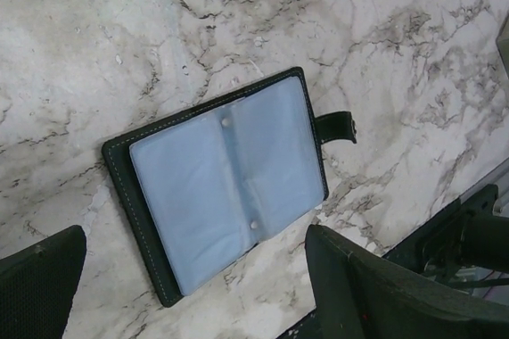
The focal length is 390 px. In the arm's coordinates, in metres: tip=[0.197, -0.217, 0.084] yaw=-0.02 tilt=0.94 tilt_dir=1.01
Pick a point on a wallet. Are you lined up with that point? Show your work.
Wallet: at (217, 169)
Where the gripper would land if it went straight down: (123, 209)
Offset right in the picture ≈ 0.059 m
Offset up in the picture ≈ 0.018 m
Picture right, in the arm's axes = (cos(yaw), sin(yaw)) = (cos(-0.02), sin(-0.02)) = (1.000, -0.020)
Picture up, in the arm's axes = (-sin(yaw), cos(yaw)) = (0.020, 1.000)
Move = offset right × picture right + offset up × picture up = 0.059 × (1.000, -0.020) + 0.018 × (0.020, 1.000) = (0.059, 0.017) m
Target = tip + move = (0.197, -0.217) + (0.059, 0.017) = (0.256, -0.200) m
Distance to move = √(0.059² + 0.017²) = 0.061 m
Lined up (within 0.02 m)? 0.061 ≥ 0.02, so no
